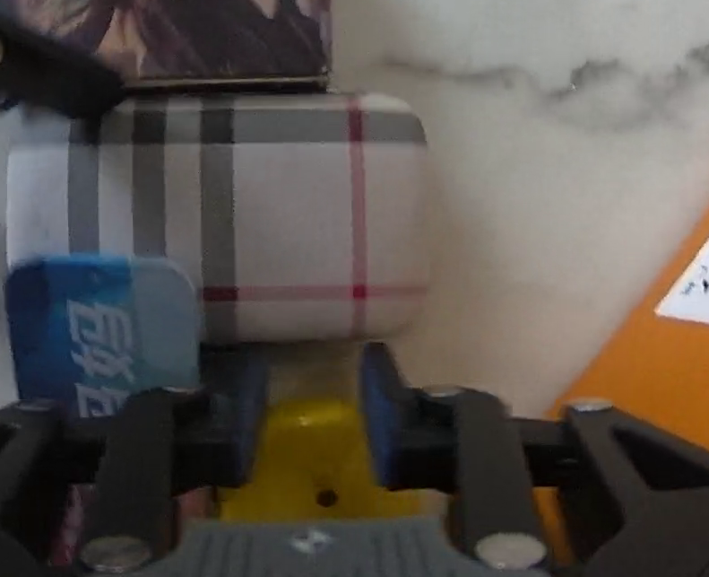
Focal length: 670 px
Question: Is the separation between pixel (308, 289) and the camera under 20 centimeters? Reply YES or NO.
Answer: YES

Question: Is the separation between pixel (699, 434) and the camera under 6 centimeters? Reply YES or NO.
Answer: NO

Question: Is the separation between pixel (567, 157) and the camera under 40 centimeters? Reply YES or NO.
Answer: YES

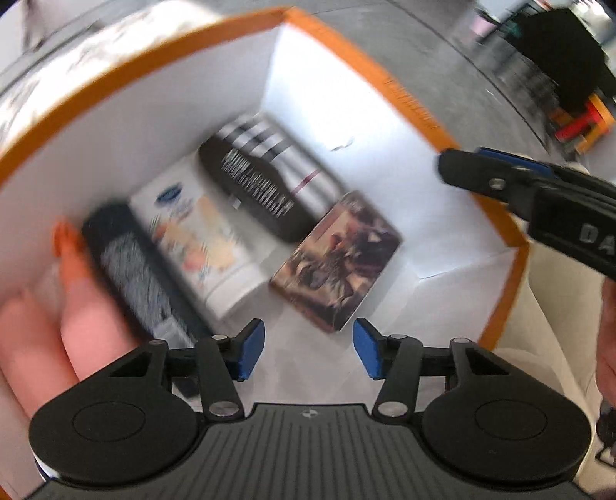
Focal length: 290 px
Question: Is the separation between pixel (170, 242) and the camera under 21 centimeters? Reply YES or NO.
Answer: YES

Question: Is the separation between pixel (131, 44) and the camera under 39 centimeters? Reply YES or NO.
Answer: YES

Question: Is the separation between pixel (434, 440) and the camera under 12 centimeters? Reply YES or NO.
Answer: YES

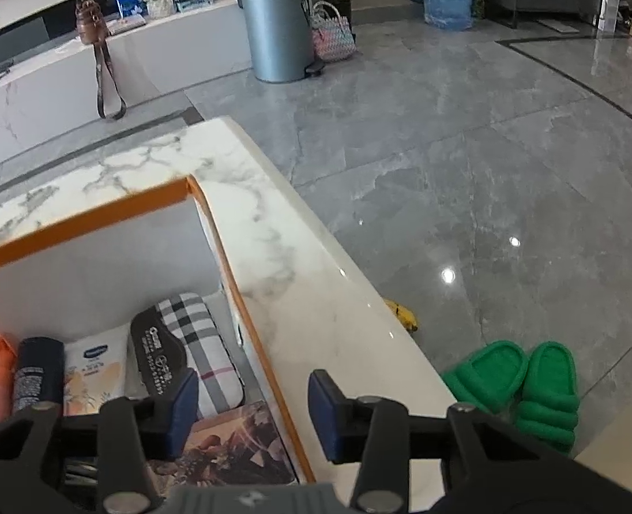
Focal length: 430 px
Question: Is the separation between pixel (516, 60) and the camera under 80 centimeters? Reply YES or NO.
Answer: NO

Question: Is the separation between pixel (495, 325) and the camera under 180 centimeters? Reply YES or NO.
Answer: YES

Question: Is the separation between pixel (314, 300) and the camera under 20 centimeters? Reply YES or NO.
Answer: NO

